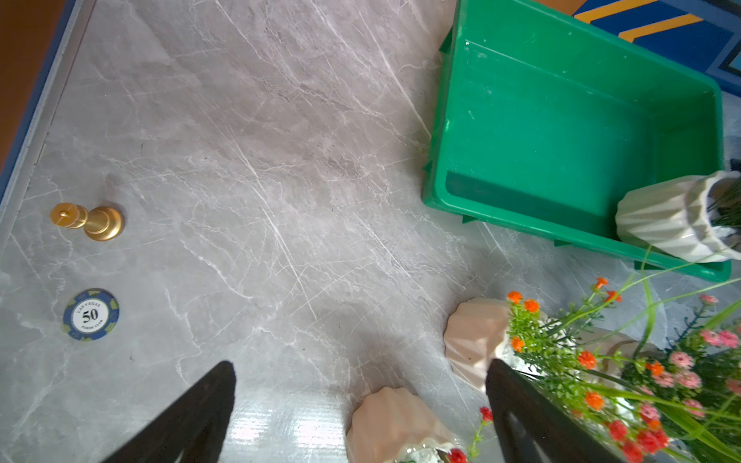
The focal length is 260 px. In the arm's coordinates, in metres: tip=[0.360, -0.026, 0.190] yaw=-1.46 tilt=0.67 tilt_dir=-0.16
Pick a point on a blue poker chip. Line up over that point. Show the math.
Blue poker chip: at (91, 312)
Spot straight below the gripper: (328, 311)
Gap right in the image ≈ -0.205 m
Gap up in the image ≈ 0.005 m
Image right, in the arm's axes = (cos(yaw), sin(yaw)) = (cos(-1.46), sin(-1.46)) = (0.111, -0.994)
Image up, in the arm's axes = (-sin(yaw), cos(yaw)) = (0.994, 0.111)
Move = gap right · image right + gap up · image up = -0.205 · (0.111, -0.994) + 0.005 · (0.994, 0.111) = (-0.018, 0.204) m
New position = tip + move = (0.360, -0.026) + (-0.018, 0.204) = (0.342, 0.178) m
Length of the move = √((-0.018)² + 0.204²) = 0.205 m
Lined up to begin with (within 0.02 m)? 0.205 ≥ 0.02, so no
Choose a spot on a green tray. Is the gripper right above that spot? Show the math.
Green tray: at (572, 119)
Spot straight below the gripper: (328, 311)
Gap right in the image ≈ 0.330 m
Gap up in the image ≈ 0.230 m
Image right, in the arm's axes = (cos(yaw), sin(yaw)) = (cos(-1.46), sin(-1.46)) = (0.111, -0.994)
Image up, in the arm's axes = (-sin(yaw), cos(yaw)) = (0.994, 0.111)
Move = gap right · image right + gap up · image up = 0.330 · (0.111, -0.994) + 0.230 · (0.994, 0.111) = (0.265, -0.302) m
New position = tip + move = (0.360, -0.026) + (0.265, -0.302) = (0.625, -0.328) m
Length of the move = √(0.265² + (-0.302)²) = 0.402 m
Lined up (within 0.02 m)? 0.402 ≥ 0.02, so no
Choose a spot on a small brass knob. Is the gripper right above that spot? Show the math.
Small brass knob: at (101, 222)
Spot straight below the gripper: (328, 311)
Gap right in the image ≈ -0.196 m
Gap up in the image ≈ 0.076 m
Image right, in the arm's axes = (cos(yaw), sin(yaw)) = (cos(-1.46), sin(-1.46)) = (0.111, -0.994)
Image up, in the arm's axes = (-sin(yaw), cos(yaw)) = (0.994, 0.111)
Move = gap right · image right + gap up · image up = -0.196 · (0.111, -0.994) + 0.076 · (0.994, 0.111) = (0.054, 0.203) m
New position = tip + move = (0.360, -0.026) + (0.054, 0.203) = (0.414, 0.177) m
Length of the move = √(0.054² + 0.203²) = 0.210 m
Lined up (within 0.02 m)? 0.210 ≥ 0.02, so no
